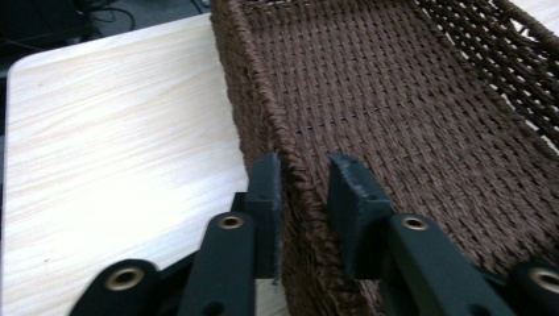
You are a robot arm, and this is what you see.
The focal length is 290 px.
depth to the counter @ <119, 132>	0.26 m
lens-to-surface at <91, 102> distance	0.28 m
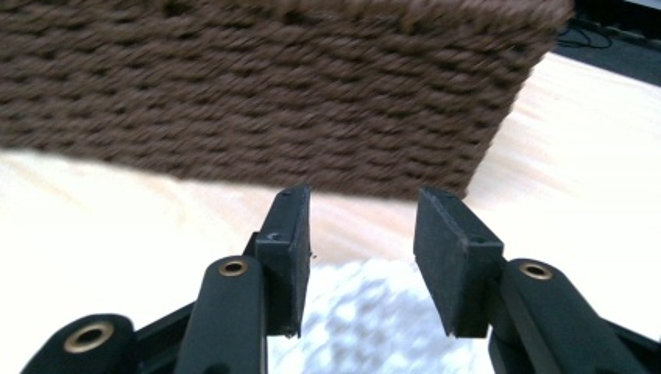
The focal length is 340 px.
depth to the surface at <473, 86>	0.16 m
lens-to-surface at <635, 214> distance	0.23 m
